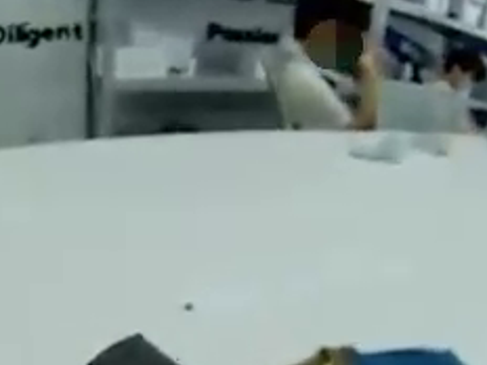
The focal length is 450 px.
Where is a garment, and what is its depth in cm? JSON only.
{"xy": [311, 105], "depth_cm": 139.2}
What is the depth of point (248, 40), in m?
2.657
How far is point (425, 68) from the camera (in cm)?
326.4
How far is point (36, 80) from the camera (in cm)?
214.6
